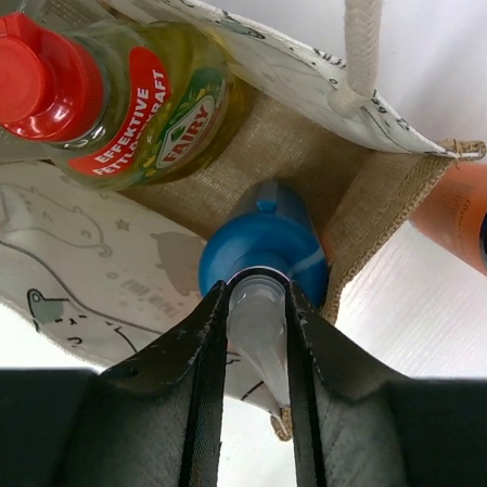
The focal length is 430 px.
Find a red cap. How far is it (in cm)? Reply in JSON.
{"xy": [30, 77], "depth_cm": 10.0}
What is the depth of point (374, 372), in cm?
7.6
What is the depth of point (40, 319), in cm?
17.0
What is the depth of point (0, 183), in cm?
21.1
